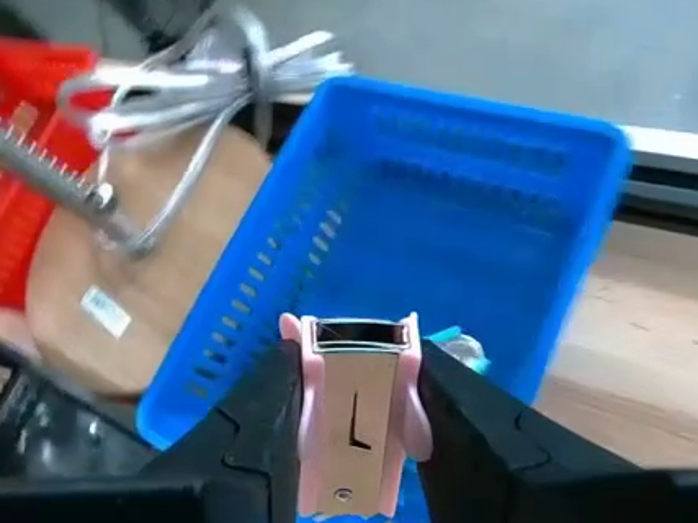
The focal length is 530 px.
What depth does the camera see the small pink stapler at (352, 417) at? 9.7cm
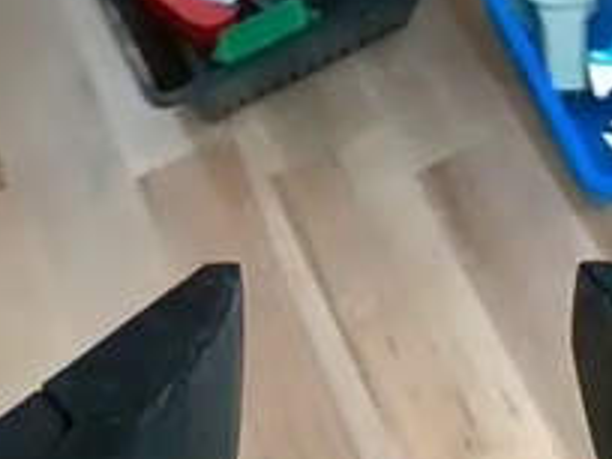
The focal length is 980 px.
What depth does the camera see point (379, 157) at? 34.9cm
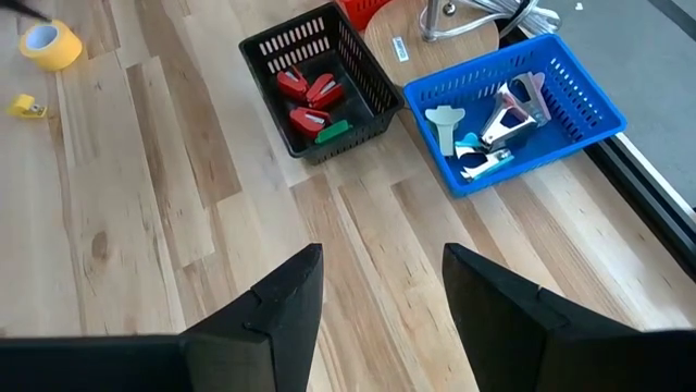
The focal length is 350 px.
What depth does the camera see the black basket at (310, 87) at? 38.6cm
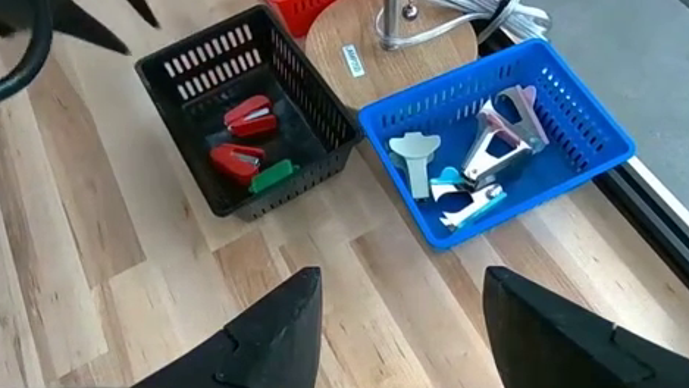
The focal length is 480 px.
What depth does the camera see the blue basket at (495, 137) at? 36.4cm
